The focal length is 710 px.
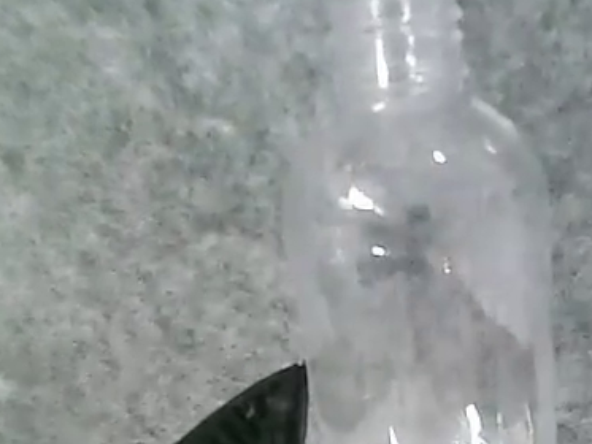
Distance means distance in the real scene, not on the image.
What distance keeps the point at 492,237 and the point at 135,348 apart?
77mm

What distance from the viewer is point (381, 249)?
0.126 m

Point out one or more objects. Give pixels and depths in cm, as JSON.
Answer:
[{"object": "bare bottle", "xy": [426, 375], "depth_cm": 13.1}]

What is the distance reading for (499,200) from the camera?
12.5 centimetres

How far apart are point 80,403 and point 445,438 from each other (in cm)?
7.9

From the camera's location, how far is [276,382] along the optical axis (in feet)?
0.404

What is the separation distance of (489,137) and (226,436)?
0.225 feet

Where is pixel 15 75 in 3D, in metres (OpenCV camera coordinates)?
(-0.049, -0.025, 0.137)

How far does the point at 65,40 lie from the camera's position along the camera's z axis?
133 mm

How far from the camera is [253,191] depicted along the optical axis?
0.454ft

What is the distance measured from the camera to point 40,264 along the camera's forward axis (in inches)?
5.86

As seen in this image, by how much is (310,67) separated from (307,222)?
2.9 cm

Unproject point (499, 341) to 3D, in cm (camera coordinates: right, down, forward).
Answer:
(3.8, 2.2, 13.0)

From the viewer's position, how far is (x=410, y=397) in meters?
0.133

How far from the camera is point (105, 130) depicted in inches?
5.44
